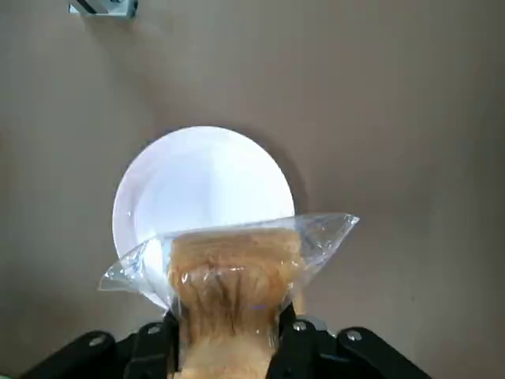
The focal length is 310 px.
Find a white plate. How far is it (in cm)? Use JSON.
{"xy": [202, 177], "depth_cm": 31.5}
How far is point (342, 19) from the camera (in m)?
0.32
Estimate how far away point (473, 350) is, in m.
0.27
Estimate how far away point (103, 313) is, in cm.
32.4
